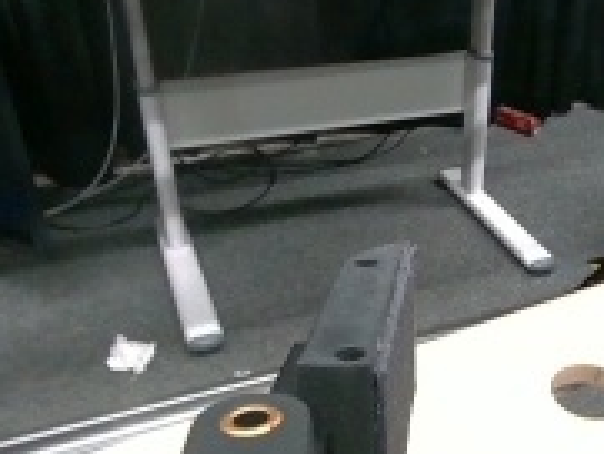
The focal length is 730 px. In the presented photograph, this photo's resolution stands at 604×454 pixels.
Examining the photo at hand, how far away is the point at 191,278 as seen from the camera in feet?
5.18

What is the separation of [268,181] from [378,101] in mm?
440

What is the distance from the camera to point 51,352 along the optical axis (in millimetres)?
1485

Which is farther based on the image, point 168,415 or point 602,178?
point 602,178

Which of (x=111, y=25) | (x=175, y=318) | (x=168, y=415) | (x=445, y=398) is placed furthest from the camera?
(x=111, y=25)

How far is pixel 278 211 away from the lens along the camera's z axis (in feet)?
6.20

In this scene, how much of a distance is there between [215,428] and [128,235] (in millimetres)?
1808

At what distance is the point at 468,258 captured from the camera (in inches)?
65.30

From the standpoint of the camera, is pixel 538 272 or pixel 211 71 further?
pixel 211 71

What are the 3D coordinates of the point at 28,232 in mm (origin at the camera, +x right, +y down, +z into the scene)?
(-510, 13, 1535)

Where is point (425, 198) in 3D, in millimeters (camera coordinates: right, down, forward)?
(328, -76, 1904)

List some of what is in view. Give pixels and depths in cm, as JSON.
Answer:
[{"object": "round grommet", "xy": [592, 392], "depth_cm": 41.6}]

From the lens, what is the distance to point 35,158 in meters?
1.96

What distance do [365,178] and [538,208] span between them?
48.3 centimetres

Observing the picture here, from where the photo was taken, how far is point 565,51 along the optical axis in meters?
2.26

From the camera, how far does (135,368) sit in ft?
4.66

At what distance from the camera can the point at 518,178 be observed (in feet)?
6.57

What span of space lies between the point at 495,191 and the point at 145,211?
0.91 metres
